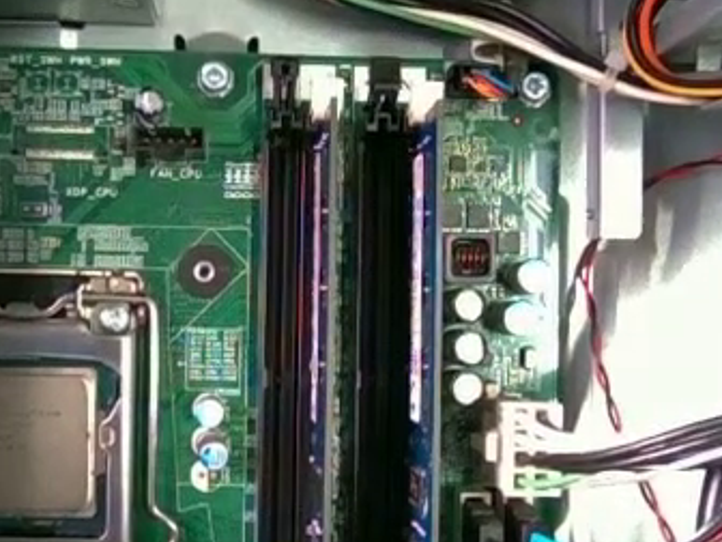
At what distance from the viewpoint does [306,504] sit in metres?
0.19

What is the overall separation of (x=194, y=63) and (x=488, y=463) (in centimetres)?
10.9

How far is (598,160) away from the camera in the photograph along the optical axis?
21.0 cm

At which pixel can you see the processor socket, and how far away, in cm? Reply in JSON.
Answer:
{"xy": [24, 439], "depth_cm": 17.5}

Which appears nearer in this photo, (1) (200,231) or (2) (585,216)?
(1) (200,231)

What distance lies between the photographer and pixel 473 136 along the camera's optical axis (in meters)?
0.20

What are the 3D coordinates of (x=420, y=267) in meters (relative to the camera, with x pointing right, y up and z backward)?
(0.012, 0.001, -0.180)

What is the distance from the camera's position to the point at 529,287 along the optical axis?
192 mm

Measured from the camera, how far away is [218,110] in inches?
7.56

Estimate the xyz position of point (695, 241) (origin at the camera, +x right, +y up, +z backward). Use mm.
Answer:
(83, 7, -222)

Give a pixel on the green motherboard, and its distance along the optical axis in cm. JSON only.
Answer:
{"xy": [16, 170], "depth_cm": 18.5}

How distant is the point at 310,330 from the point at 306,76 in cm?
5.7

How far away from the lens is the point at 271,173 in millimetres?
190

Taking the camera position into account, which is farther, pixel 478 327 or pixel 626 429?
pixel 626 429

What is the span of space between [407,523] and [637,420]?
67mm

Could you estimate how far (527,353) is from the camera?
195 millimetres

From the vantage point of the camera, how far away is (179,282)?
188 mm

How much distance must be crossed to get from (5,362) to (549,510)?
0.418 feet
